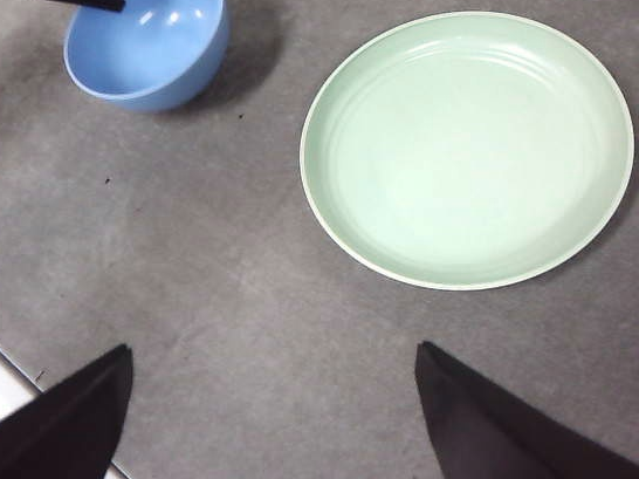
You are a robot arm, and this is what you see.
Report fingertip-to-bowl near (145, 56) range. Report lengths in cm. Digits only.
39.7
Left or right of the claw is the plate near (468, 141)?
right
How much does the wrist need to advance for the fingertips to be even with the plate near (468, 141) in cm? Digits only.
25.0
